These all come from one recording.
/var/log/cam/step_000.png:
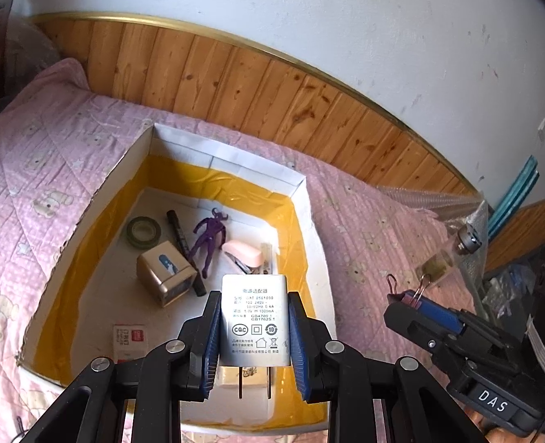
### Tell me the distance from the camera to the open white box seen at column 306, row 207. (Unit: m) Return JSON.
{"value_m": 0.311}

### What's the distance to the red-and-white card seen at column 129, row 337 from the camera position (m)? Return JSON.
{"value_m": 0.204}

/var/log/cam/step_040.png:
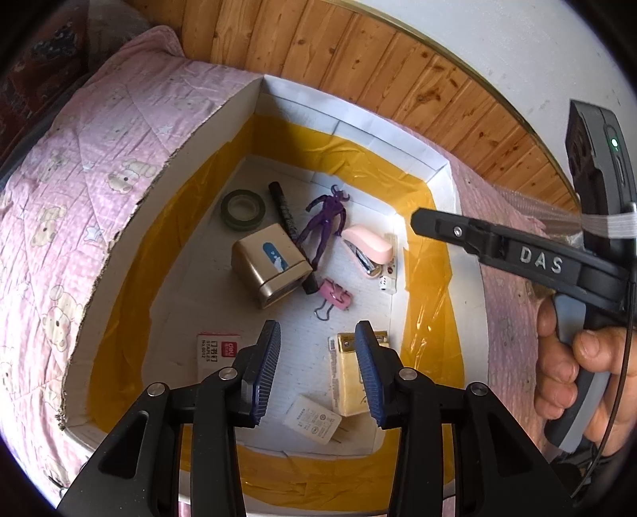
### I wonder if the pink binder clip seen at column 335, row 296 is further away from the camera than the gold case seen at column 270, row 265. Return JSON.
{"value": true}

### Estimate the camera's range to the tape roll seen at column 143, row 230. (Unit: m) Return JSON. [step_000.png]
{"value_m": 0.302}

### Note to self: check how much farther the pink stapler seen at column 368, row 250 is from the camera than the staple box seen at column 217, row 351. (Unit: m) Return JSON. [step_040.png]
{"value_m": 0.074}

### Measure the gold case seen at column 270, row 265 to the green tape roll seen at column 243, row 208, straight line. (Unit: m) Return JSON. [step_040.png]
{"value_m": 0.094}

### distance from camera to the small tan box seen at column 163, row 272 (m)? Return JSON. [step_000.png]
{"value_m": 0.238}

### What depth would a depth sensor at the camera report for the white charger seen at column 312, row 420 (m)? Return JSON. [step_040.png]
{"value_m": 0.180}

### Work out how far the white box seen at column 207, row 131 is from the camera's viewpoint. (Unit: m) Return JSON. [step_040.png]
{"value_m": 0.138}

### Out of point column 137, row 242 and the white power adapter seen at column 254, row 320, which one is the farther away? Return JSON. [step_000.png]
{"value": "point column 137, row 242"}

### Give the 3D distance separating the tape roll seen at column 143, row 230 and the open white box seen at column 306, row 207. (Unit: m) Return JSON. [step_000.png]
{"value_m": 0.213}

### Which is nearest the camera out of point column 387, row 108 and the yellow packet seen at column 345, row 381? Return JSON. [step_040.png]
{"value": "yellow packet seen at column 345, row 381"}

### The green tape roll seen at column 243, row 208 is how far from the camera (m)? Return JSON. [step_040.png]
{"value_m": 0.246}

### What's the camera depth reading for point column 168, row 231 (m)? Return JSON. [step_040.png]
{"value_m": 0.141}

